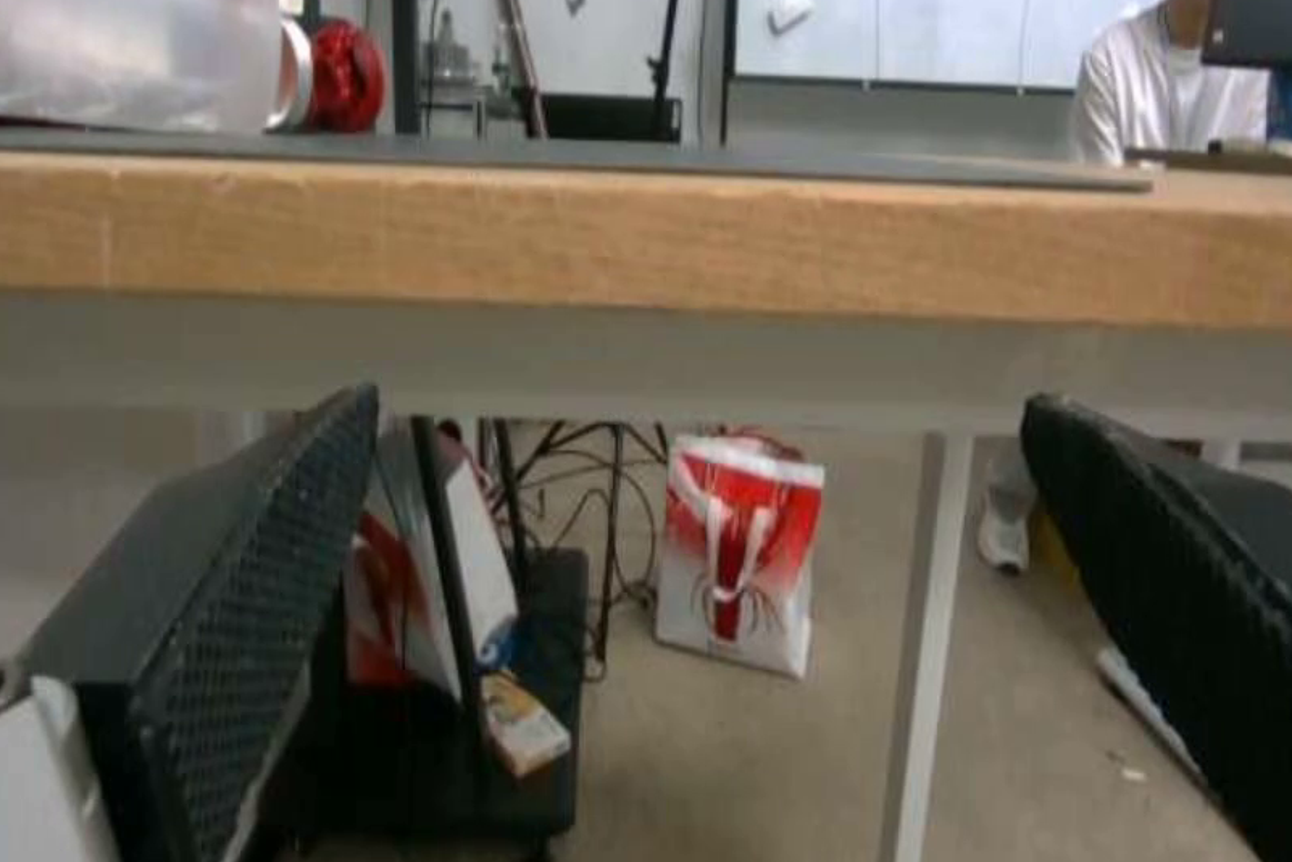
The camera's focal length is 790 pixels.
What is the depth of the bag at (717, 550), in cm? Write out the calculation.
Physical span ≈ 27.6 cm
Edges: (664, 546), (811, 559)
Apparent span = √((811 − 664)² + (559 − 546)²) = 148 px
Depth = focal length × physical span / apparent span = 790 × 27.6 / 148 = 147.3 cm
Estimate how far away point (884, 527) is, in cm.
207.6
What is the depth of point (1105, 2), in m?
2.534
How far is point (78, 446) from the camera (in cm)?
87.6
